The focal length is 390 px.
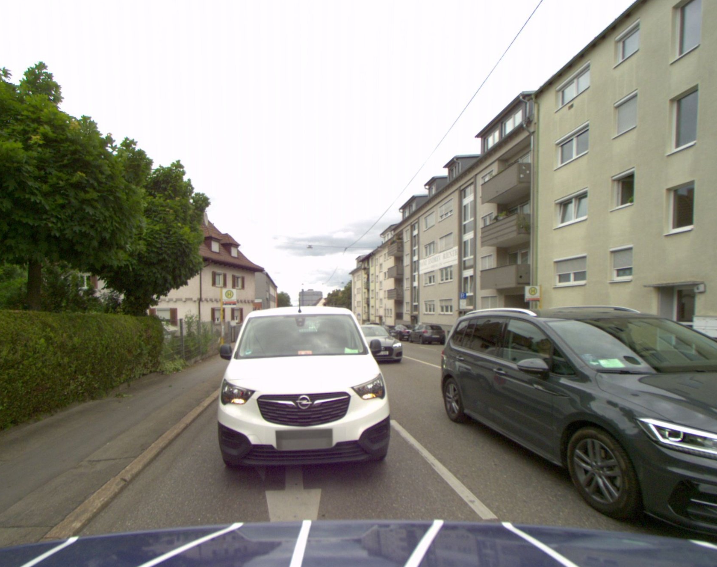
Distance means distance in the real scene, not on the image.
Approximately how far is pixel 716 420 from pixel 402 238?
45.7 metres

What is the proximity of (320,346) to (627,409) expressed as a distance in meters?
3.54

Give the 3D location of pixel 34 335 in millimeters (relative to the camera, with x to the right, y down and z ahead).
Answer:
(-4597, 709, 4905)

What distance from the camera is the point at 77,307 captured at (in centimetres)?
963

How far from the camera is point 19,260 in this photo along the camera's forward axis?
15.7ft

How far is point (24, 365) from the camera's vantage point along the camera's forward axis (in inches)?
179

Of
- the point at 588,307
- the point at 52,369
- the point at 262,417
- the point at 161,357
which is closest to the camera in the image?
the point at 262,417

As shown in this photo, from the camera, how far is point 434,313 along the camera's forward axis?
125ft

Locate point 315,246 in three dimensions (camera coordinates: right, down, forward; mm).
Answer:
(-4086, -3177, 34870)

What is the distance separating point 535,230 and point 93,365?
72.7ft

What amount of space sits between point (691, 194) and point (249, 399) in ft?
61.2

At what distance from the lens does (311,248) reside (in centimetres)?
3482

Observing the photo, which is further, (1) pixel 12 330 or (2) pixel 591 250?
(2) pixel 591 250

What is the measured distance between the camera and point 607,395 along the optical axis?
3.38 m

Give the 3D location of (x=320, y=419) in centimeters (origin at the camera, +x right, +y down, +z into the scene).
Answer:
(-36, 123, 340)

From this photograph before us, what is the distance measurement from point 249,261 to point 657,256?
29.8 m

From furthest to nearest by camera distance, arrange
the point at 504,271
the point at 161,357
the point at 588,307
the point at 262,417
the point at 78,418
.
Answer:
the point at 504,271 → the point at 588,307 → the point at 161,357 → the point at 78,418 → the point at 262,417

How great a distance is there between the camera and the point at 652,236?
1591cm

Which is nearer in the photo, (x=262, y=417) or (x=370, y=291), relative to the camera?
(x=262, y=417)

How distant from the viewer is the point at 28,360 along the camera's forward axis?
4619 millimetres

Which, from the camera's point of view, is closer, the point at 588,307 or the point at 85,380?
the point at 85,380

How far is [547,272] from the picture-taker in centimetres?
2169

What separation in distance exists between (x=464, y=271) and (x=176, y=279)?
84.7 feet
